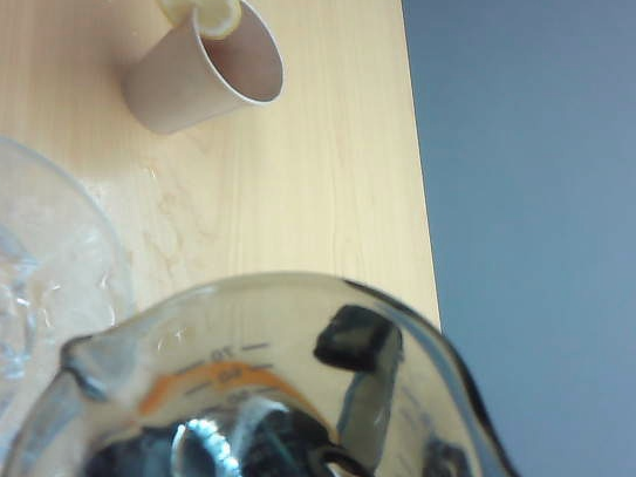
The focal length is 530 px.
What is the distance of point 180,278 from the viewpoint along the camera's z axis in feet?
1.255

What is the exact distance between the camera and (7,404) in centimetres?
28.2

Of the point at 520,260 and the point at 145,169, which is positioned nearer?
the point at 145,169

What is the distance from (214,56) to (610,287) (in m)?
0.467

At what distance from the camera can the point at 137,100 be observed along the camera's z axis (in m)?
0.373

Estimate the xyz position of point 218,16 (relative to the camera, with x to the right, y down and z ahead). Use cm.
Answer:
(-5.8, -13.1, 32.2)

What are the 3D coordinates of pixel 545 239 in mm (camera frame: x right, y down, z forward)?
(267, 1, 616)

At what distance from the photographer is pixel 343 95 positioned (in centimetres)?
61.2

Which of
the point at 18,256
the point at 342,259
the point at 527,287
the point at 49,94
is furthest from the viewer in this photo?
the point at 527,287

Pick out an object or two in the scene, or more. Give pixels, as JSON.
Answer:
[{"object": "glass", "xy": [358, 336]}]

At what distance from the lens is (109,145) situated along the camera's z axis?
1.187 ft

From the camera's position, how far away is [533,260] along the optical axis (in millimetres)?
620

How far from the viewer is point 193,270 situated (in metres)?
0.393

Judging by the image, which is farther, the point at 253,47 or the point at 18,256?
the point at 253,47

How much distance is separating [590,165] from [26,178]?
1.830ft

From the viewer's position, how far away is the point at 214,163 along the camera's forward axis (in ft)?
1.419

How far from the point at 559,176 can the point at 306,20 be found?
1.114ft

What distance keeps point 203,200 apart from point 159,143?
52mm
